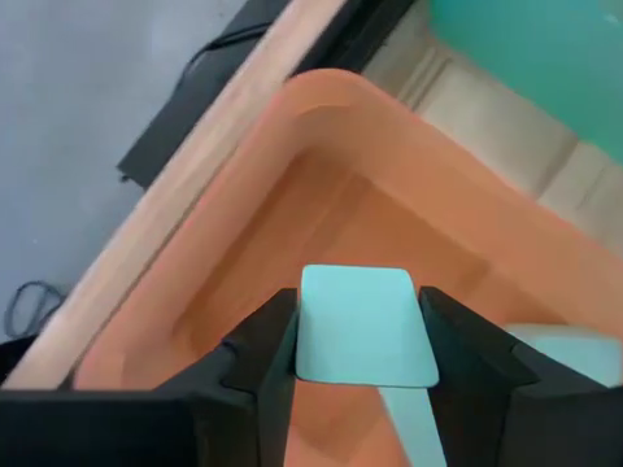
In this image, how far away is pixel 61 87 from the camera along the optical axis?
1.11 meters

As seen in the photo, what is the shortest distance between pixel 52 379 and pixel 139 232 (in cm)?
7.2

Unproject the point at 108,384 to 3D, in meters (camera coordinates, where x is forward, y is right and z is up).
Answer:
(0.133, -0.064, -0.048)

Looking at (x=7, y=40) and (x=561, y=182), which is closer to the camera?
(x=561, y=182)

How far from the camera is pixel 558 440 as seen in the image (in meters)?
0.05

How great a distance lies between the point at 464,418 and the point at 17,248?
1.28 meters

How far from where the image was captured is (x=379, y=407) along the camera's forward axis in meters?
0.18

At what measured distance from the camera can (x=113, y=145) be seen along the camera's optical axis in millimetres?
1090

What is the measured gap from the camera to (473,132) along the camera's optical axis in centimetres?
18.3

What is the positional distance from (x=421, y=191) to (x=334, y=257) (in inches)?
1.81

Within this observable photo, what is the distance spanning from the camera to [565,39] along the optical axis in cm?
13.5

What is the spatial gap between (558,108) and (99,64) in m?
1.21

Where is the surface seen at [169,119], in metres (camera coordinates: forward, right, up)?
(0.551, -0.185, 0.148)

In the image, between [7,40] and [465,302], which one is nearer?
[465,302]

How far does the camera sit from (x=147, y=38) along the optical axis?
1.10m

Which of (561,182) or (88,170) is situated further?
(88,170)

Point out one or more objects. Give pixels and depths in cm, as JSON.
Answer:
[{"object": "teal block", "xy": [356, 323], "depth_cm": 9.3}]

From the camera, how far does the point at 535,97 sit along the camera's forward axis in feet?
0.58
